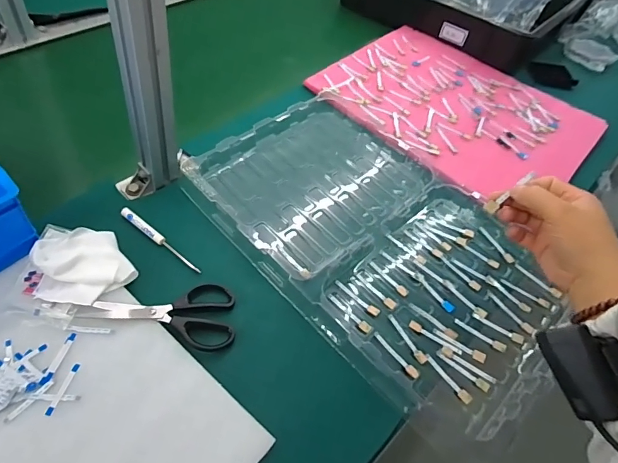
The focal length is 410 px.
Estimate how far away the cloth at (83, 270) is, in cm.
46.2
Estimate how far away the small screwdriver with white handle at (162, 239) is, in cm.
50.7
